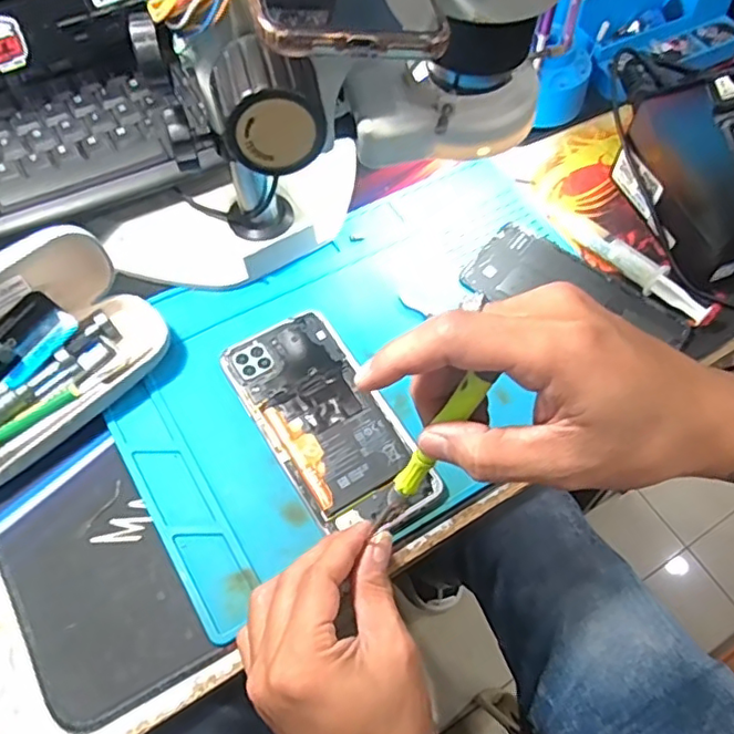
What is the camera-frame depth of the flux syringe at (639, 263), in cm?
45.9
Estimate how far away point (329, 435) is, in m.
0.387
